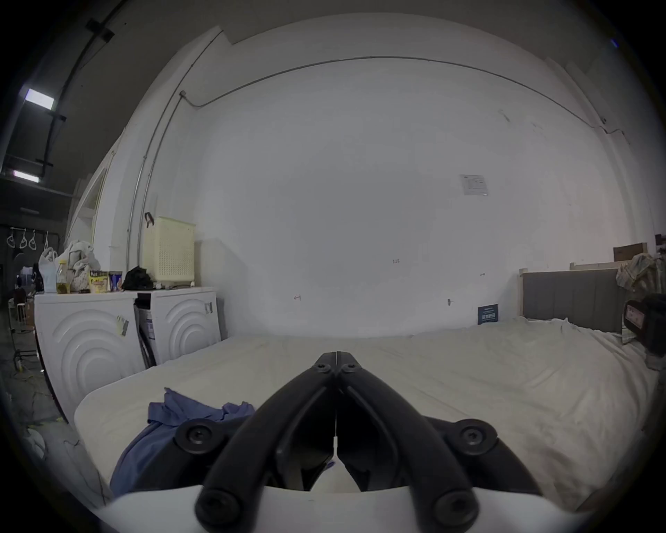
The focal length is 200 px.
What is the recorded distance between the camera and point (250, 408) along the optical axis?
42.1 centimetres

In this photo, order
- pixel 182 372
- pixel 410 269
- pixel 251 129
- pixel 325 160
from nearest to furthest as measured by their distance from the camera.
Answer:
1. pixel 182 372
2. pixel 410 269
3. pixel 325 160
4. pixel 251 129

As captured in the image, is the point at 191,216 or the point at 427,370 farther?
the point at 191,216

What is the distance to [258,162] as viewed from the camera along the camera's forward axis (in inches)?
54.29

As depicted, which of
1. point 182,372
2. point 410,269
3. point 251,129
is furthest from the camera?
point 251,129

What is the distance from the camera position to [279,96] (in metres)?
1.41

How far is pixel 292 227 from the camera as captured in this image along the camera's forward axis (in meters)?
1.30

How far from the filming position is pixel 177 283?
1.11m

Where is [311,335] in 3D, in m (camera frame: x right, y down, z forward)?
(-0.142, 0.447, 1.237)

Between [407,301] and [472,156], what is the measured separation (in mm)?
1216

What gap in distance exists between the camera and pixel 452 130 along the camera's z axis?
1.14 metres

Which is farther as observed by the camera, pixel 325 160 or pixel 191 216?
pixel 191 216

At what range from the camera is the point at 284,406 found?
0.198 feet

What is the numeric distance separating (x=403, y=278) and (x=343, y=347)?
54.6cm

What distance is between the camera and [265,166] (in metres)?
1.37

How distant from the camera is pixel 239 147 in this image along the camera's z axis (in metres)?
1.43

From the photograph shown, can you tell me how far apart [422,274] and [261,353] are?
3.343 feet

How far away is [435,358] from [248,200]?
5.080ft

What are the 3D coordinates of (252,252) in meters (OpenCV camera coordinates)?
(-0.585, -0.107, 1.343)

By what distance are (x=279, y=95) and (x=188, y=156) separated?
1163 mm

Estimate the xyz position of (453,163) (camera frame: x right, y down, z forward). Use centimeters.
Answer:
(87.4, -75.1, 113.8)

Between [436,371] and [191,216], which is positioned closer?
[436,371]

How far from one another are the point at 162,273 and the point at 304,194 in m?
1.12
